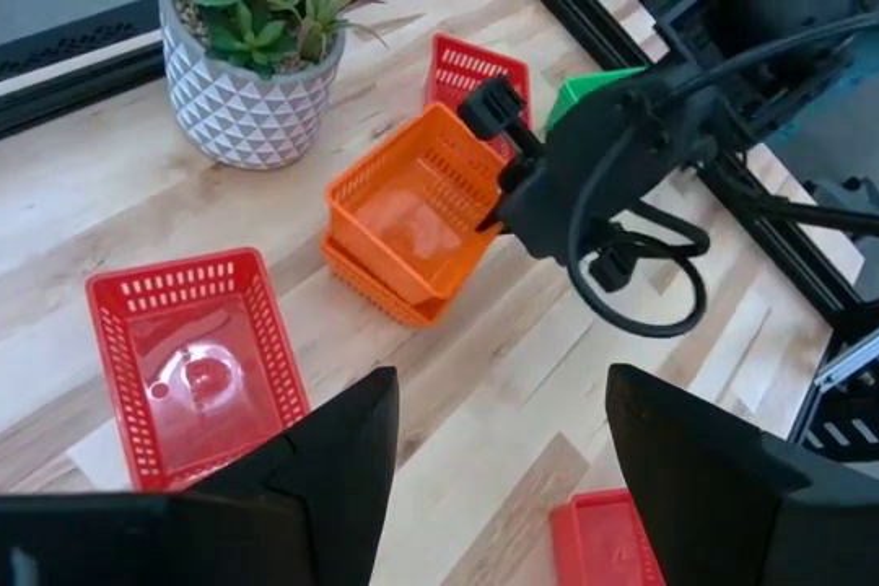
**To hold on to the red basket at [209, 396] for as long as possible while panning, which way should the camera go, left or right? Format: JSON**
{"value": "left"}

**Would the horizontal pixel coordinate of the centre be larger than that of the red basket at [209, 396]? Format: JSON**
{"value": "yes"}

